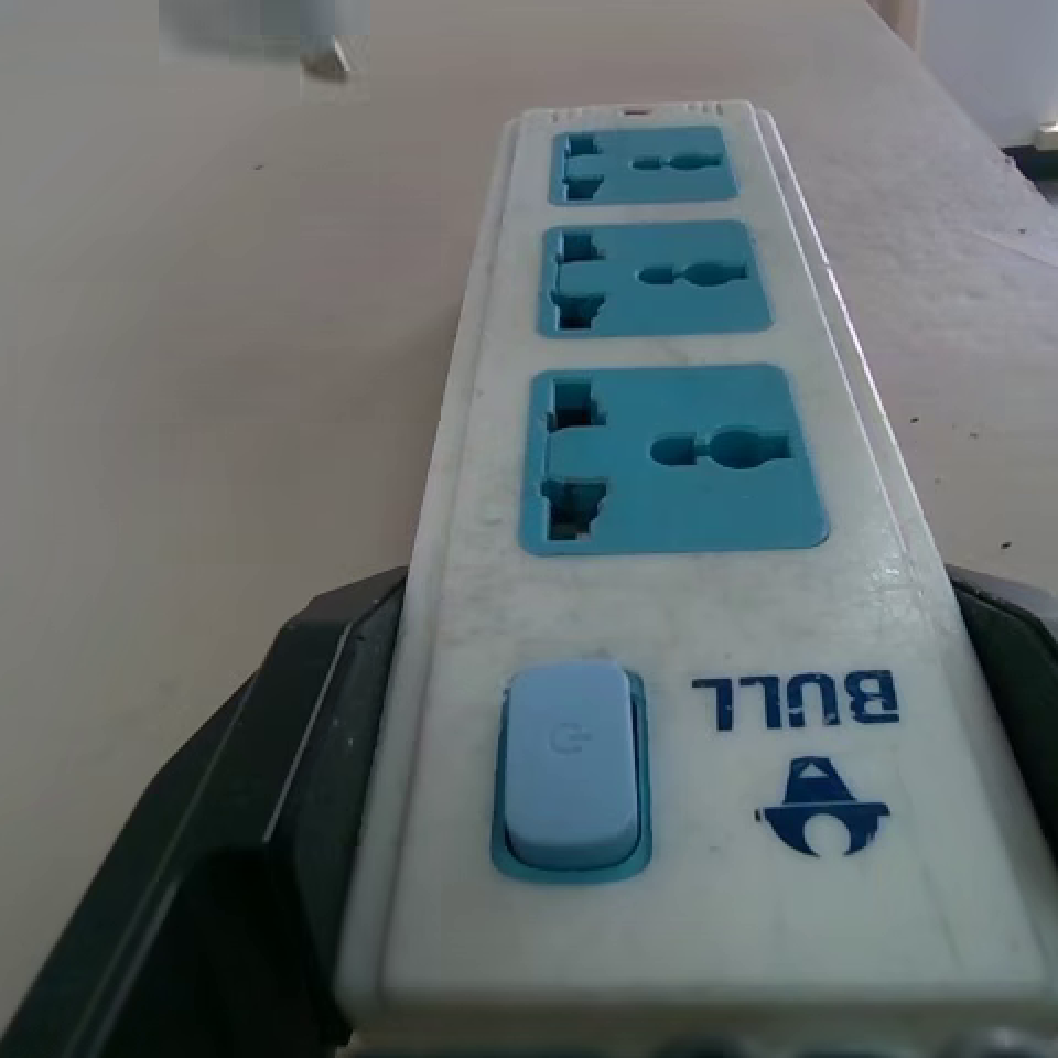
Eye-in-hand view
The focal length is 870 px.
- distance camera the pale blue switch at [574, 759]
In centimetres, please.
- 7.2 cm
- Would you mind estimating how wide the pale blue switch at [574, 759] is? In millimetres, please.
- 11 mm
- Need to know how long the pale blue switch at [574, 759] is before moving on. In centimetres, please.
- 1.8 cm
